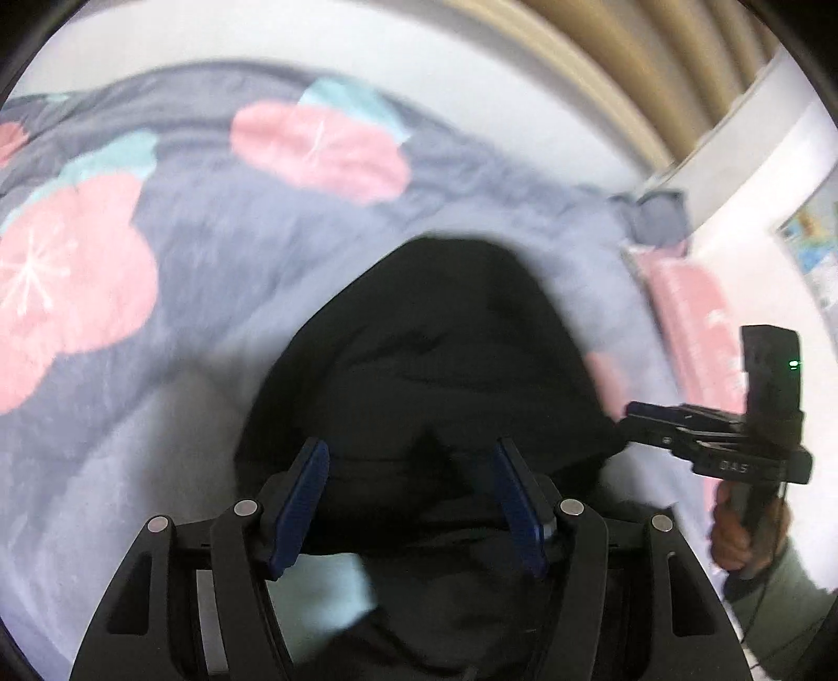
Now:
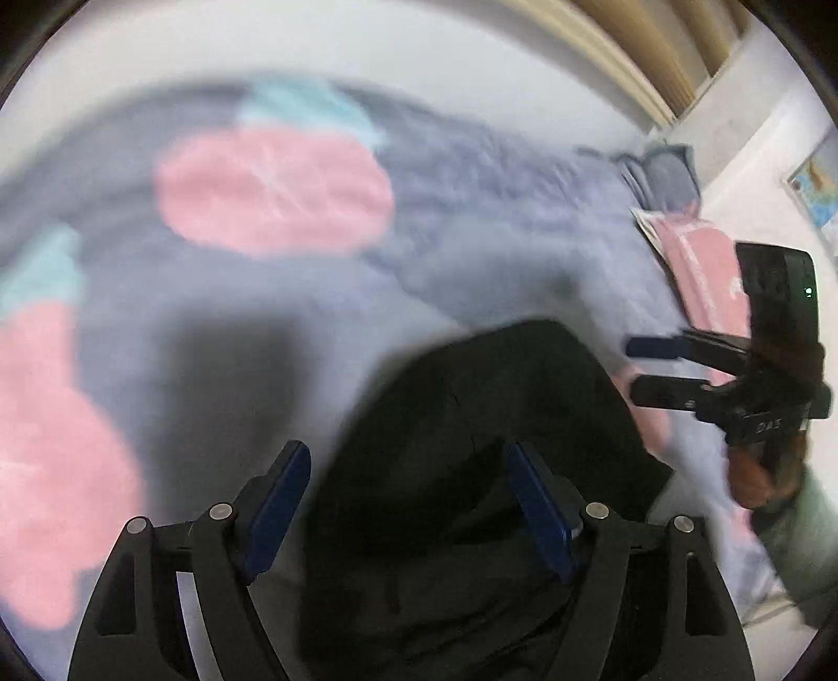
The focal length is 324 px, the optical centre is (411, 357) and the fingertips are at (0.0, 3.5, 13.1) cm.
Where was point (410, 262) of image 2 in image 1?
[412, 220]
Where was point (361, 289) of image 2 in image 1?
[370, 226]
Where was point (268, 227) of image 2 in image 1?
[311, 172]
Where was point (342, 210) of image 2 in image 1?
[368, 176]
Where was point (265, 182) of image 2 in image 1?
[314, 142]
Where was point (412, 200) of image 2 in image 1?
[422, 182]
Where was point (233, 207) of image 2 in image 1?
[287, 152]
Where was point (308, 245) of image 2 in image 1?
[338, 191]
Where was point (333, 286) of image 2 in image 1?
[350, 220]
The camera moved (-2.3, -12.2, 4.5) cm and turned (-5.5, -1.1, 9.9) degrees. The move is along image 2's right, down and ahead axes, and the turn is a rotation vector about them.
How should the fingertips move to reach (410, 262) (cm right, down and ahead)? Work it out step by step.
In image 1: (412, 220)
Lens distortion: too large to triangulate
Depth by eye ≈ 23.7 cm
Right of the camera ≈ -0.1 cm
Down from the camera ≈ -7.1 cm
From the fingertips = (right, down, depth) - fingertips = (-0.1, -7.1, 23.7) - (0.0, 3.5, 13.1) = (-0.1, -10.6, 10.6) cm
Between the fingers? no
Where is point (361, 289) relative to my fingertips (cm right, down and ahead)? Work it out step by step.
In image 1: (370, 226)
Lens distortion: too large to triangulate
Depth by eye ≈ 20.9 cm
Right of the camera = (x - centre x) × depth / focal length = (361 - 411) × 20.9 / 324 = -3.2 cm
Down from the camera = (y - centre y) × depth / focal length = (289 - 357) × 20.9 / 324 = -4.4 cm
From the fingertips = (right, down, depth) - fingertips = (-3.2, -4.4, 20.9) - (0.0, 3.5, 13.1) = (-3.2, -7.9, 7.8) cm
Between the fingers? no
